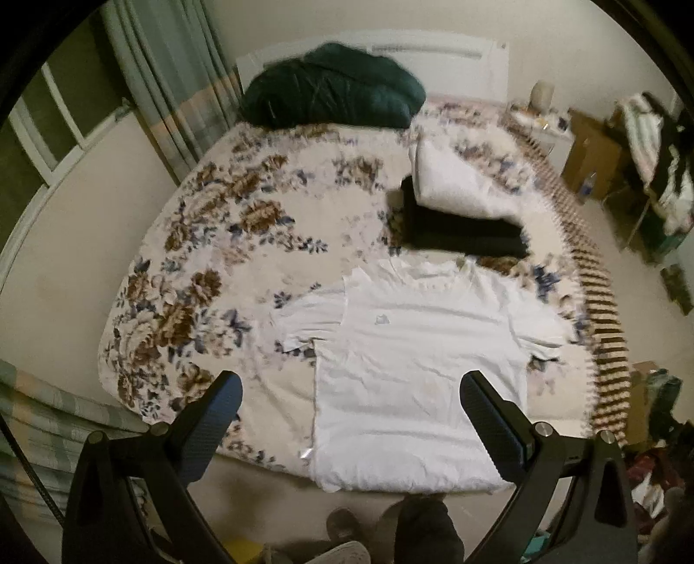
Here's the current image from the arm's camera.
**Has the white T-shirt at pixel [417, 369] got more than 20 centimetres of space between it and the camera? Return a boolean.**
true

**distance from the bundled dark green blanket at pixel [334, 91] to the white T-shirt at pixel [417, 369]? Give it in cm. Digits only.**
114.3

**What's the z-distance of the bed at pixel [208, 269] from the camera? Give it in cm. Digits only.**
73.1

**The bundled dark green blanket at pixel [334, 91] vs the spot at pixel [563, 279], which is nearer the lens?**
spot at pixel [563, 279]

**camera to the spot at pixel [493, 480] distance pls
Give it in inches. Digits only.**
14.7

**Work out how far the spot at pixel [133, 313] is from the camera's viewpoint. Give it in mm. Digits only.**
710

